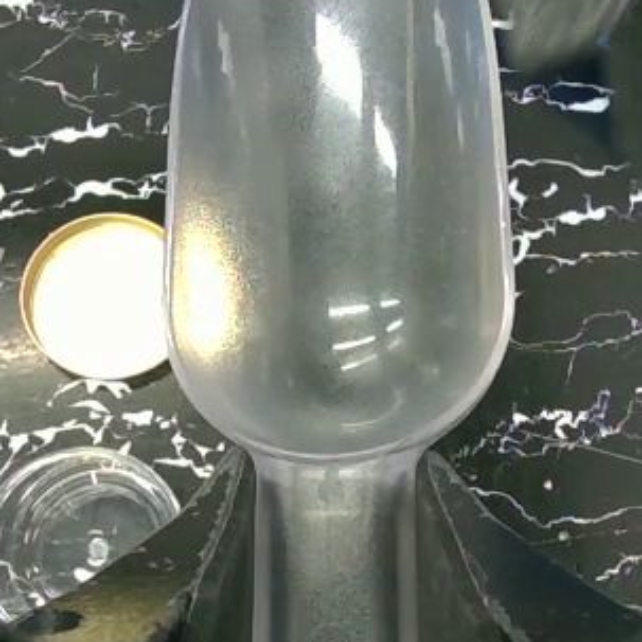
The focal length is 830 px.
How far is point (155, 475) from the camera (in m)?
0.395
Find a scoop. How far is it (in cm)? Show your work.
Pixel: (342, 265)
Opposite edges: (172, 366), (496, 366)
Size in the image = 496 − 172 = 324 px
Physical size ≈ 5.3 cm
Distance from the camera = focal length × physical size / size in the image = 830 × 5.3 / 324 = 13.6 cm
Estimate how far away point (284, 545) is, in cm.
12.9
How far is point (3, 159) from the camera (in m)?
0.431
